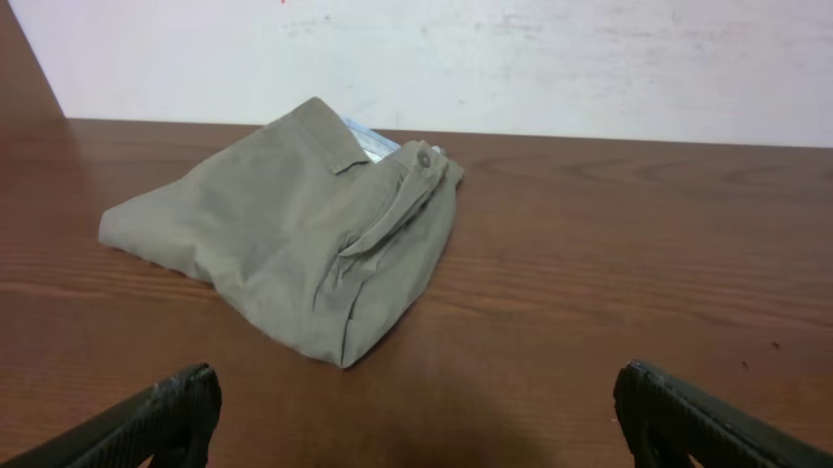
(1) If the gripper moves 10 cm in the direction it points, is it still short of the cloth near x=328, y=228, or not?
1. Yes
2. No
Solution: 1
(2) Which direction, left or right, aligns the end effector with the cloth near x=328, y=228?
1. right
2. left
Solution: 2
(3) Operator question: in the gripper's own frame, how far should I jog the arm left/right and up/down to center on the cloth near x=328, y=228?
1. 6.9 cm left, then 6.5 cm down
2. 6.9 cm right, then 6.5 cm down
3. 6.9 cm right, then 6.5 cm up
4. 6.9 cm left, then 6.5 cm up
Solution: 1
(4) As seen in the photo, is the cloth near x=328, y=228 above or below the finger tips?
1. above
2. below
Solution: 1
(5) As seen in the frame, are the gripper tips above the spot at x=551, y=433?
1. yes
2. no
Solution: 1
